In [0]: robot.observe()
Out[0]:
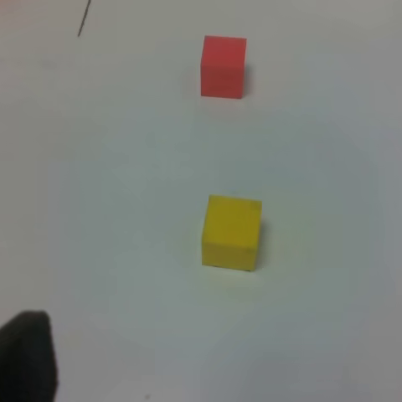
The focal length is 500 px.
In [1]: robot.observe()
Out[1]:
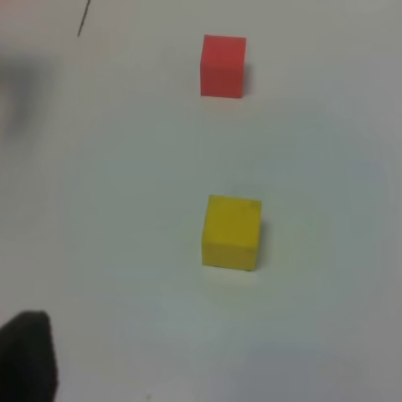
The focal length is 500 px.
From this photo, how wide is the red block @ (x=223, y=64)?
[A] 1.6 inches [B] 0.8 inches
A
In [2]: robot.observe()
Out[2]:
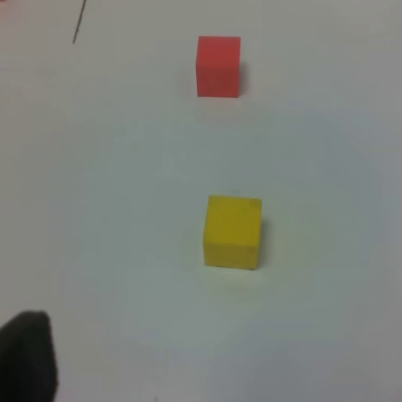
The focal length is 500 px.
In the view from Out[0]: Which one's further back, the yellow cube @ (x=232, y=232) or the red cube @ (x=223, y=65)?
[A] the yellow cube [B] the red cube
B
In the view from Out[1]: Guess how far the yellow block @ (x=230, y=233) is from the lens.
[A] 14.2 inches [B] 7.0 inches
A
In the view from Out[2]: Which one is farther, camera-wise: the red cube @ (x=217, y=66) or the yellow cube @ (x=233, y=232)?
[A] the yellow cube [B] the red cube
B
